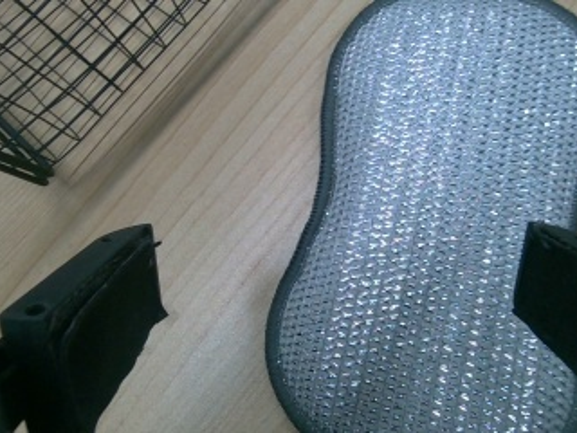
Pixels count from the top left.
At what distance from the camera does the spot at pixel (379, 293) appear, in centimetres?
13.1 centimetres.

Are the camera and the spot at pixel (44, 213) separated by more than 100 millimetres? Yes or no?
Yes.

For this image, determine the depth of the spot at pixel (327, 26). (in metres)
0.168 metres.

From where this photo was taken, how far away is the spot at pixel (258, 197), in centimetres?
15.8 centimetres.

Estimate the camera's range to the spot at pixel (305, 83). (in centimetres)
16.4 centimetres.

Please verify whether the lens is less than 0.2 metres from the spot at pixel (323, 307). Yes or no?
Yes.

